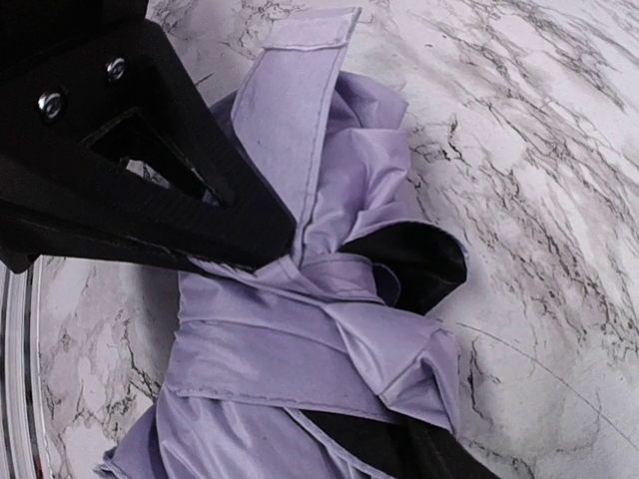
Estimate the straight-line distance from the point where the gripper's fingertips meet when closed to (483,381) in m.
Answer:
0.062

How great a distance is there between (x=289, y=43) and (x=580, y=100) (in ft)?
0.620

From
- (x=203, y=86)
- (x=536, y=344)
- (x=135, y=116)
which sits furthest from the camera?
(x=203, y=86)

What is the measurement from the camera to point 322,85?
89 mm

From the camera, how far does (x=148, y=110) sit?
0.083m

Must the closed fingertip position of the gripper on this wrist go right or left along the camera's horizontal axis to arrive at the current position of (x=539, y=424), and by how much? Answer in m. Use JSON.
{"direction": "right", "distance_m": 0.083}

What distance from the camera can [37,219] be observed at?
0.061 meters

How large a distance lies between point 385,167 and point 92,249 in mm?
78

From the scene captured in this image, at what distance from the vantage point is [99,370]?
0.425 feet

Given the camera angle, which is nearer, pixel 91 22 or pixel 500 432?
pixel 91 22

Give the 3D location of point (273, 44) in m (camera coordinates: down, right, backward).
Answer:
(-0.064, -0.013, -0.101)

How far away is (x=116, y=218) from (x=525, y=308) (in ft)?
0.452

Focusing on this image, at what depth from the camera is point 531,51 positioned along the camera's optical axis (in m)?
0.185

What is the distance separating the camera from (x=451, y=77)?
17.9 cm

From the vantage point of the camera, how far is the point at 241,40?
232 millimetres

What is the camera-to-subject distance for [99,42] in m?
0.066

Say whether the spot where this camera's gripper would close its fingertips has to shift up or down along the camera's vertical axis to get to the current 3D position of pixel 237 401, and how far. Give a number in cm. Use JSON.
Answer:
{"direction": "up", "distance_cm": 1.9}

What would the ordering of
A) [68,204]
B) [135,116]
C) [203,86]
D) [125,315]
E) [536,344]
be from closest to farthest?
[68,204], [135,116], [536,344], [125,315], [203,86]

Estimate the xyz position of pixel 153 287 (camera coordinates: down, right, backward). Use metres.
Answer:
(0.023, -0.072, -0.145)

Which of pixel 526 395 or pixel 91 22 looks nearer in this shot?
pixel 91 22

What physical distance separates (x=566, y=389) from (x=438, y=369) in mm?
81

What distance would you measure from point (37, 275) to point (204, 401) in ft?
0.571

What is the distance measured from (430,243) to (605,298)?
0.324 feet

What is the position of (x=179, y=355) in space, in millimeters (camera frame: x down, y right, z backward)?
(27, -30, -72)

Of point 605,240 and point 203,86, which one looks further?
point 203,86

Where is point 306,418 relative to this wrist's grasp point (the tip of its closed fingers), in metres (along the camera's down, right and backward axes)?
(-0.017, -0.002, 0.033)

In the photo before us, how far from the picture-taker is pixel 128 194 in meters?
0.062
